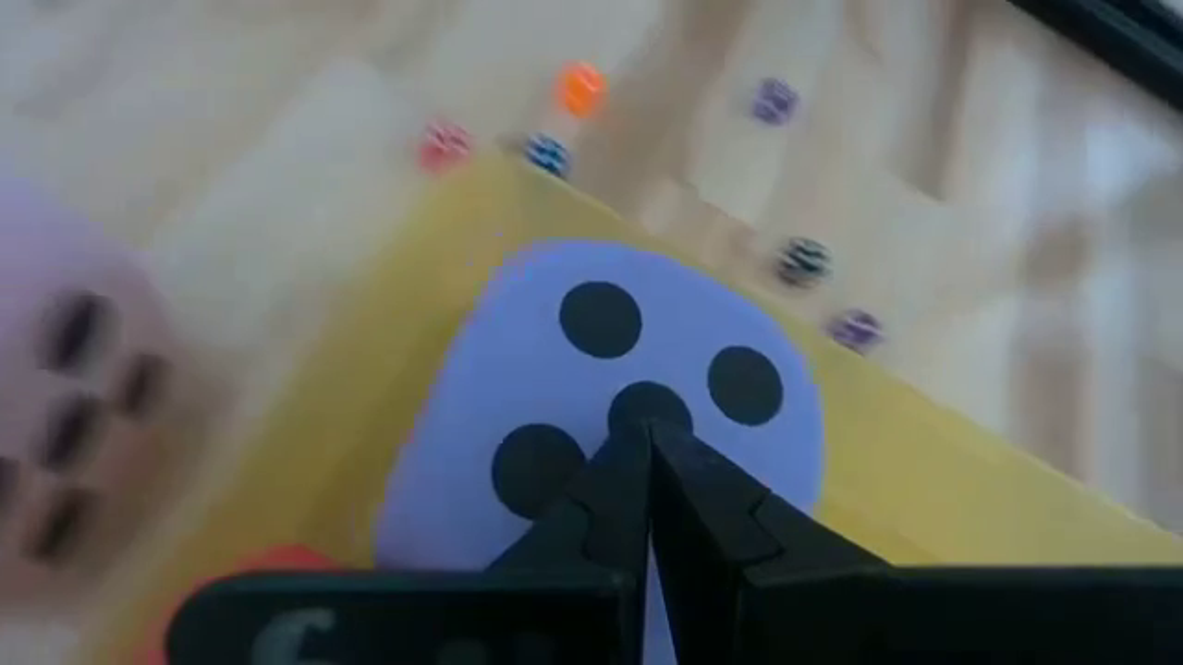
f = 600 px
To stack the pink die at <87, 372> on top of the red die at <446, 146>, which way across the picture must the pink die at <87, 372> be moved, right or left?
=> right
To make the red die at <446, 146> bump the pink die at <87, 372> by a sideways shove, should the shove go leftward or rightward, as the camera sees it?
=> leftward
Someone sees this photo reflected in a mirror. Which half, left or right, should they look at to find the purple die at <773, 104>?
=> left
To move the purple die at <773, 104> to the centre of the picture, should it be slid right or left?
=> left
